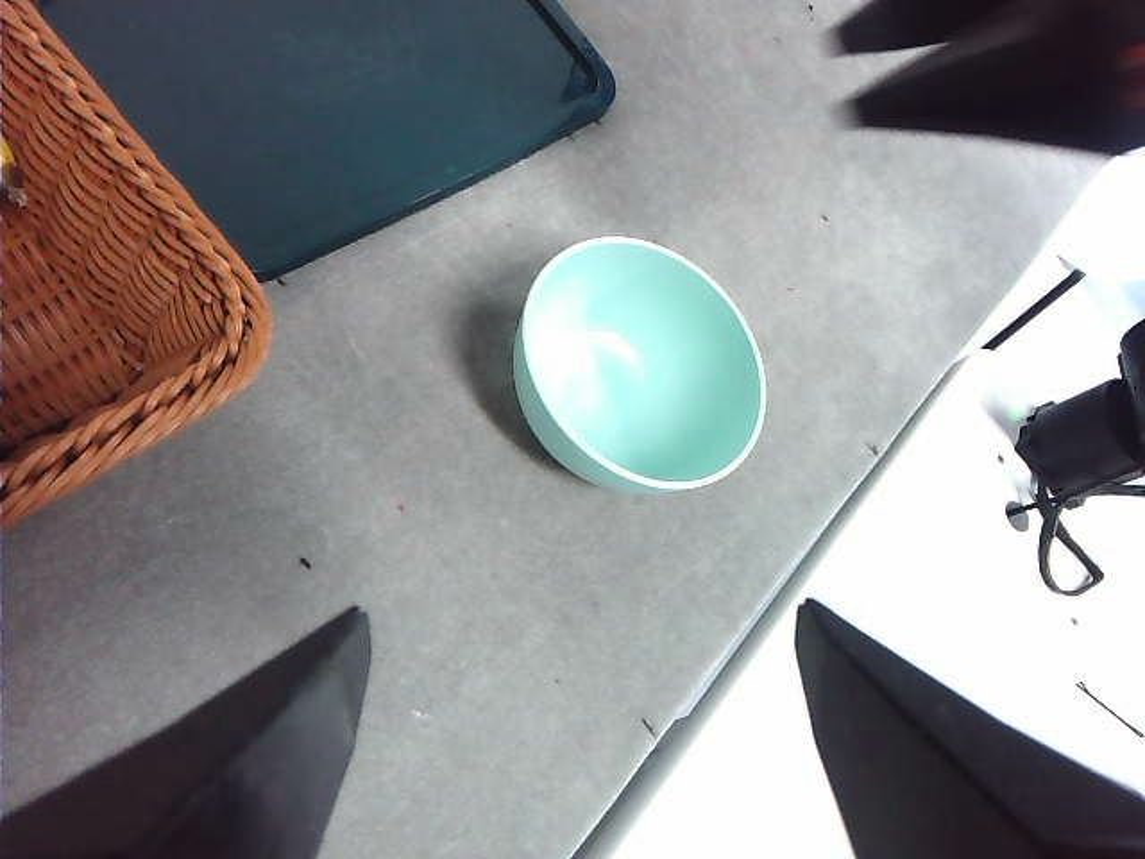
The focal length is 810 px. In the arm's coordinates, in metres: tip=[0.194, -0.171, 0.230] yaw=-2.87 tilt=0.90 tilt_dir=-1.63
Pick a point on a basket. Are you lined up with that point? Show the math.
Basket: at (108, 305)
Where the gripper would land if lowered vertically: (370, 761)
Gap right in the image ≈ -0.117 m
Gap up in the image ≈ 0.150 m
Image right, in the arm's axes = (cos(yaw), sin(yaw)) = (cos(-2.87), sin(-2.87)) = (-0.963, -0.268)
Image up, in the arm's axes = (-sin(yaw), cos(yaw)) = (0.268, -0.963)
Move = gap right · image right + gap up · image up = -0.117 · (-0.963, -0.268) + 0.150 · (0.268, -0.963) = (0.153, -0.113) m
Target = tip + move = (0.194, -0.171) + (0.153, -0.113) = (0.347, -0.284) m
Distance to move = √(0.153² + (-0.113)²) = 0.190 m
Lined up (within 0.02 m)? 0.190 ≥ 0.02, so no
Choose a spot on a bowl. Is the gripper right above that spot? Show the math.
Bowl: at (643, 364)
Where the gripper would land if lowered vertically: (370, 761)
Gap right in the image ≈ 0.112 m
Gap up in the image ≈ 0.188 m
Image right, in the arm's axes = (cos(yaw), sin(yaw)) = (cos(-2.87), sin(-2.87)) = (-0.963, -0.268)
Image up, in the arm's axes = (-sin(yaw), cos(yaw)) = (0.268, -0.963)
Move = gap right · image right + gap up · image up = 0.112 · (-0.963, -0.268) + 0.188 · (0.268, -0.963) = (-0.057, -0.211) m
Target = tip + move = (0.194, -0.171) + (-0.057, -0.211) = (0.137, -0.382) m
Distance to move = √((-0.057)² + (-0.211)²) = 0.219 m
Lined up (within 0.02 m)? 0.219 ≥ 0.02, so no
